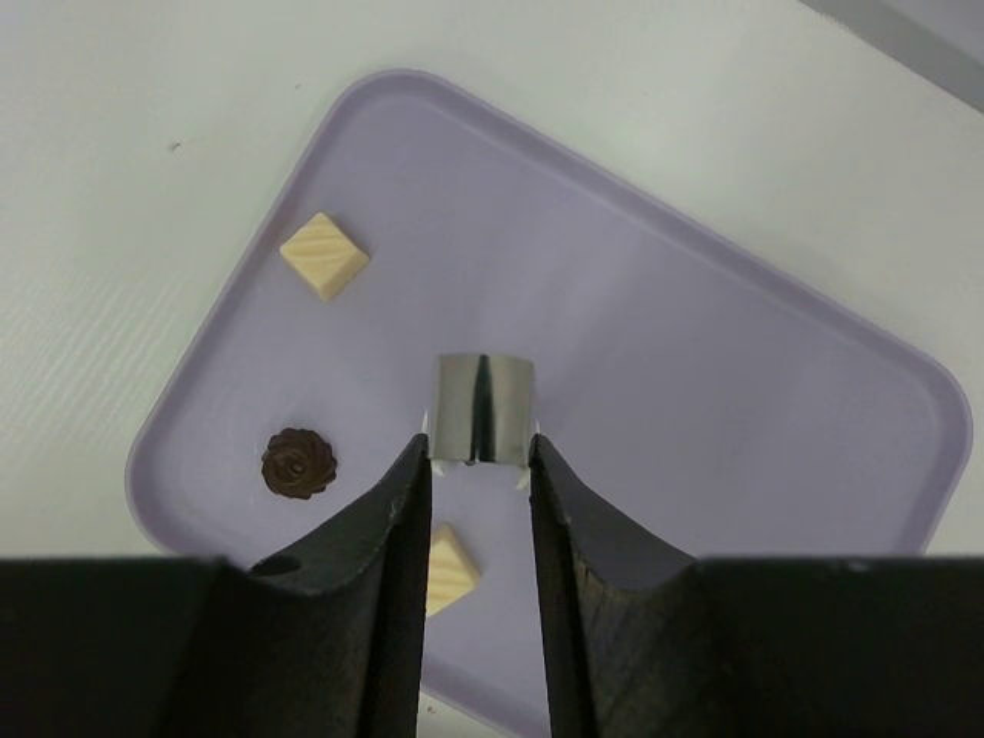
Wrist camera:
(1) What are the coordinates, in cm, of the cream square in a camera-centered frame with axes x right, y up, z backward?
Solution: [-6.5, 4.6, -23.9]
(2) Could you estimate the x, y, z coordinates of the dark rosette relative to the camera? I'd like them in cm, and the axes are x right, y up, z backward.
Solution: [-7.5, -3.7, -23.7]
